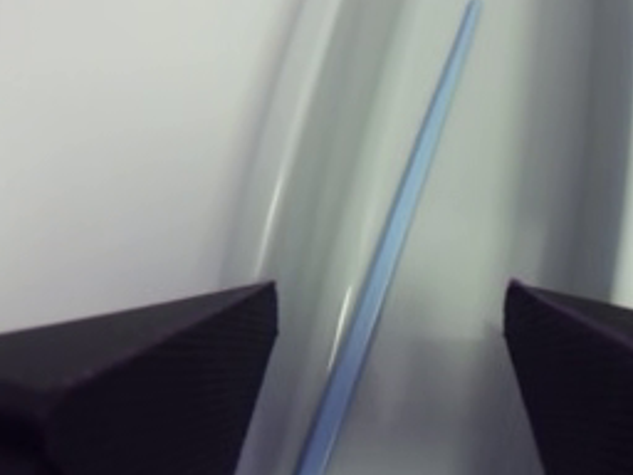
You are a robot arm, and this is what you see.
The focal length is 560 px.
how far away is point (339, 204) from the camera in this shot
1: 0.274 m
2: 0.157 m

2

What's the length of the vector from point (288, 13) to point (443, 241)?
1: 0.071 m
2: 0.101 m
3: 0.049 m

2

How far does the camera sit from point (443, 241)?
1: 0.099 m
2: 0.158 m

2

